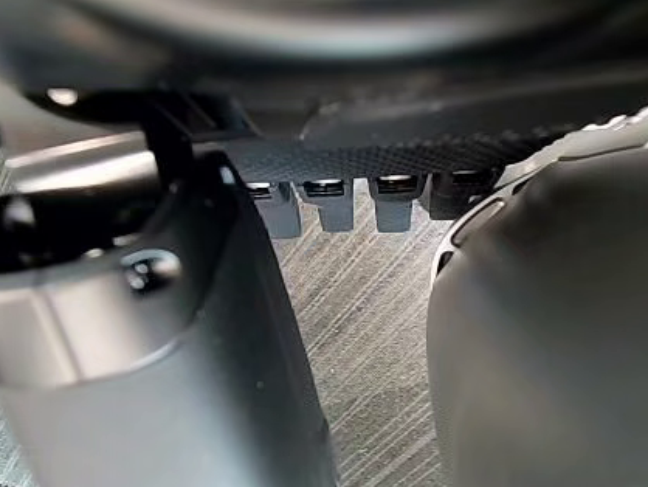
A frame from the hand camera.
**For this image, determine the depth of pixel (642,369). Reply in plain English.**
The camera is 3.4 inches from pixel (642,369).

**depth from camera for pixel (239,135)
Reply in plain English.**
Somewhere near 2.6 inches.

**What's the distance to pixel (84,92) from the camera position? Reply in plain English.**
Somewhere near 2.0 inches.

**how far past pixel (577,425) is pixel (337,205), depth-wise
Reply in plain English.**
Just about 1.7 inches.

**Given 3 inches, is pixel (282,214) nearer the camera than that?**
No.

